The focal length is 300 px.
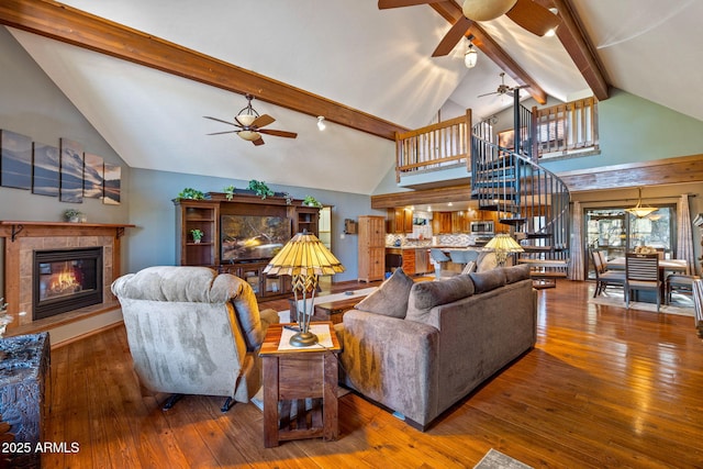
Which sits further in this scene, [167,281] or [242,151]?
[242,151]

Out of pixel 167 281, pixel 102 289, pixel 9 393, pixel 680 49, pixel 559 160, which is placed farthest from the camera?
pixel 559 160

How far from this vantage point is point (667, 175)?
433 cm

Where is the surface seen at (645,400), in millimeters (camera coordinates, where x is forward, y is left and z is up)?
(2219, -2179, -1230)

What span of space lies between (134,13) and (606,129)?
6630 millimetres

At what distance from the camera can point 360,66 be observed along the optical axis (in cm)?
502

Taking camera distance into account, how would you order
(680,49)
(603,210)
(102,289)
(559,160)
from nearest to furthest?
1. (680,49)
2. (102,289)
3. (559,160)
4. (603,210)

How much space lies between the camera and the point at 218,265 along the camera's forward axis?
5.23m

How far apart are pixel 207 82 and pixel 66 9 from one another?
136 cm

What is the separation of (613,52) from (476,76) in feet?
11.8

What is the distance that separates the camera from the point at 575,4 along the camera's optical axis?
316 cm

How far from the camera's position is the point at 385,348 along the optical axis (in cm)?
202

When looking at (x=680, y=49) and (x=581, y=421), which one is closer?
(x=581, y=421)

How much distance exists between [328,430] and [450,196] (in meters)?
5.72

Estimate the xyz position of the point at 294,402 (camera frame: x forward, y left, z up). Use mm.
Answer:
(2145, 406, -1205)

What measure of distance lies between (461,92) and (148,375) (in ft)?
27.6

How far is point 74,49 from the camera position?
329 centimetres

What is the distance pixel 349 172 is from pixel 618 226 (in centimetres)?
673

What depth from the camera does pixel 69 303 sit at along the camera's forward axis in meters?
3.75

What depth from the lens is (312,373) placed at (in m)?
1.77

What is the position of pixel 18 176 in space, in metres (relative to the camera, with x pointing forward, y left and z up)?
(3.15, 3.52, 0.61)

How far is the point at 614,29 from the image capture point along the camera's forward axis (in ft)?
10.5

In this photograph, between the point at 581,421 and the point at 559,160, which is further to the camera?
the point at 559,160
